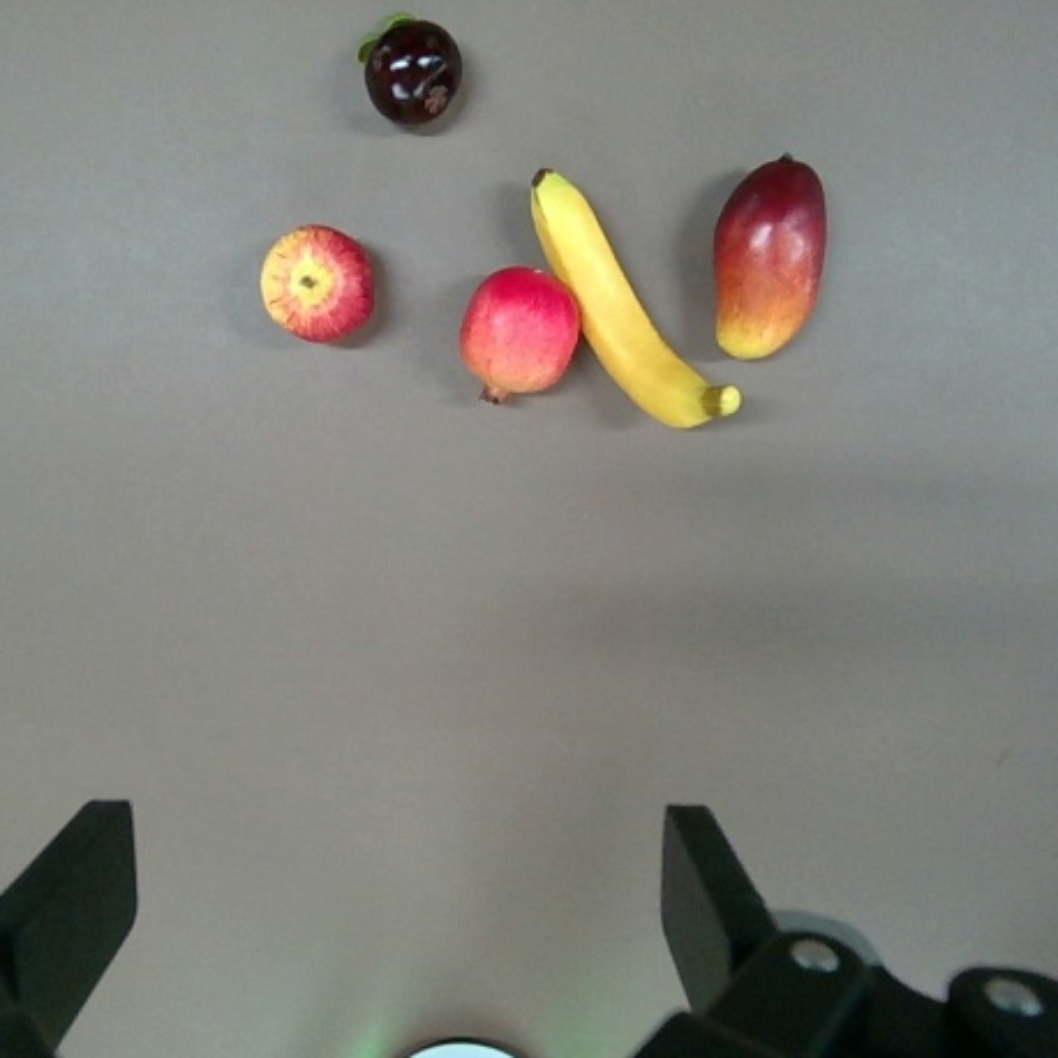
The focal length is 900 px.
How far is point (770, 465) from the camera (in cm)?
62.1
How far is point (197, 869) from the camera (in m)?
0.696
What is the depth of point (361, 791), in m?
0.678
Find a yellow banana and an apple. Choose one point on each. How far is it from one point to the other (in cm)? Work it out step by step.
Yellow banana: pixel (627, 303), depth ≈ 57.1 cm
Apple: pixel (319, 282), depth ≈ 55.1 cm
Gap across the image ≈ 19.3 cm
Depth gap = 57.1 - 55.1 = 2.0 cm
Straight-line distance = √(gap across the image² + depth gap²) = √(19.3² + 2.0²) = 19.4 cm
